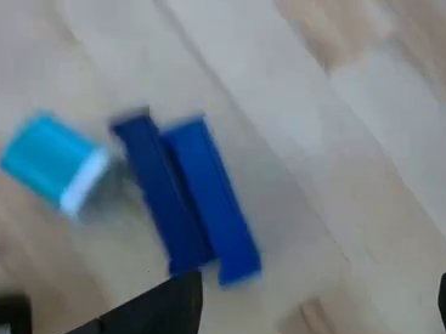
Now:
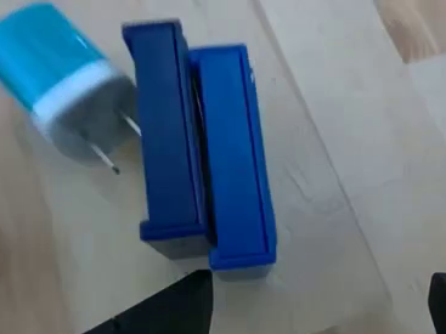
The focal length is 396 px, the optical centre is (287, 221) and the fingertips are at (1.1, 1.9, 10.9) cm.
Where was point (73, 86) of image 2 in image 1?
[85, 179]
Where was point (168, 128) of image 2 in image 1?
[166, 198]
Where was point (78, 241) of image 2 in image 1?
[114, 281]
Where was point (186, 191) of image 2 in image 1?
[191, 238]
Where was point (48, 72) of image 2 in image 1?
[62, 170]
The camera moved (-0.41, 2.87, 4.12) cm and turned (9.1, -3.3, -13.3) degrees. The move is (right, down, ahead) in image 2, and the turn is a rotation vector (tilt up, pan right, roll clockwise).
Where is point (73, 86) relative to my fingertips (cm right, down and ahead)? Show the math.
Match in image 1: (85, 179)
Lens distortion: small
Corrected for the turn = (85, 179) rotated by (-9.1, 3.3, 13.3) degrees = (122, 201)
Shift in y = 201 - 86 = 115 px
Pixels from centre = 201 - 221 = -20 px
Depth = (focal length * move down - pixels from centre * move ahead) / shift = (396 * 2.87 - (-20) * 4.12) / 115 = (1136.52 - (-82.4)) / 115 = 1218.92 / 115 = 10.6 cm
Right of the camera = (x - centre x) * depth / focal length = (73 - 287) * 10.6 / 396 = -5.7 cm
Down from the camera = (y - centre y) * depth / focal length = (86 - 221) * 10.6 / 396 = -3.6 cm
Offset = (right, down, depth) - fingertips = (-5.7, -3.6, 10.6) - (1.1, 1.9, 10.9) = (-6.8, -5.5, -0.3) cm
Would the fingertips close on that exact spot? no
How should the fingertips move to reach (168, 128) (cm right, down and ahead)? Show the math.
Match in image 1: (166, 198)
Lens distortion: small
Corrected for the turn = (166, 198) rotated by (-9.1, 3.3, 13.3) degrees = (192, 236)
Shift in y = 236 - 128 = 108 px
Pixels from centre = 236 - 221 = 15 px
Depth = (focal length * move down - pixels from centre * move ahead) / shift = (396 * 2.87 - 15 * 4.12) / 108 = (1136.52 - 61.8) / 108 = 1074.72 / 108 = 10.0 cm
Right of the camera = (x - centre x) * depth / focal length = (168 - 287) * 10.0 / 396 = -3.0 cm
Down from the camera = (y - centre y) * depth / focal length = (128 - 221) * 10.0 / 396 = -2.3 cm
Offset = (right, down, depth) - fingertips = (-3.0, -2.3, 10.0) - (1.1, 1.9, 10.9) = (-4.1, -4.2, -0.9) cm
Would the fingertips close on that exact spot? no
